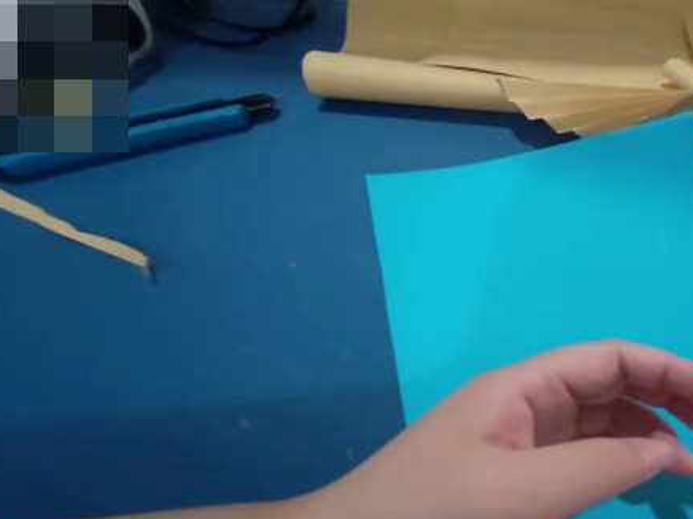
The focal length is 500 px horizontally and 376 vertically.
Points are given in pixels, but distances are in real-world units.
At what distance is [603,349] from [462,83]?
0.30 m

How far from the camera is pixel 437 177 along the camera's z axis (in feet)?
1.07

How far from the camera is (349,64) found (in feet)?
1.30

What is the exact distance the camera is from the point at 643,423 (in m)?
0.15

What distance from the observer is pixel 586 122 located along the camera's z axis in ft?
1.02

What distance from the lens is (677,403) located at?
0.14m

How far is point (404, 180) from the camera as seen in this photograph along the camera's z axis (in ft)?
1.11

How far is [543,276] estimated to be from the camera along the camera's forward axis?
9.73 inches

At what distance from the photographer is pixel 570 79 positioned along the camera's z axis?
1.134ft

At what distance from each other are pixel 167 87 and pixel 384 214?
22.3 centimetres

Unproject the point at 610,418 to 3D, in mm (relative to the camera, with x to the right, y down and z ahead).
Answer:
(87, 76, 157)

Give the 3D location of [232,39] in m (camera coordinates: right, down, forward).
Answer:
(-0.069, -0.218, 0.505)

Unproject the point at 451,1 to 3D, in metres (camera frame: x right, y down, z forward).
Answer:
(0.081, -0.258, 0.429)

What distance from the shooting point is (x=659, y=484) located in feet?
0.53
